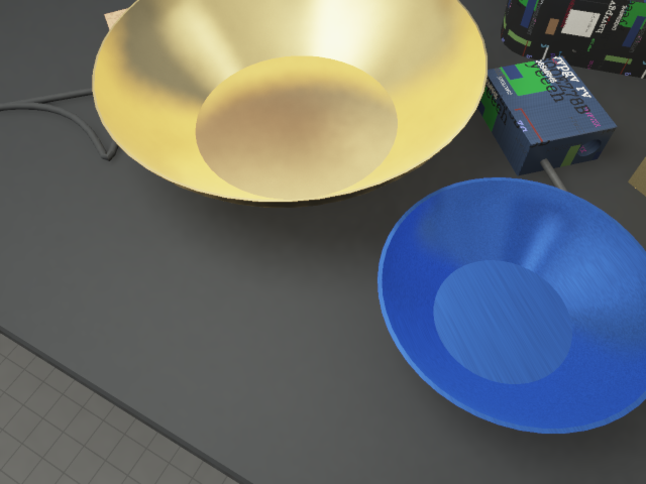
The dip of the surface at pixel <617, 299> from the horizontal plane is 48°.
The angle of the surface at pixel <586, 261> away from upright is 42°.
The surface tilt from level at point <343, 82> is 0°.
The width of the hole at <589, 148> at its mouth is 1.6 cm.
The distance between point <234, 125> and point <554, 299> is 25.2 cm.
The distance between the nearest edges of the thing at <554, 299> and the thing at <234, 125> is 1.7 cm.
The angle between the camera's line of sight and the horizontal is 57°.
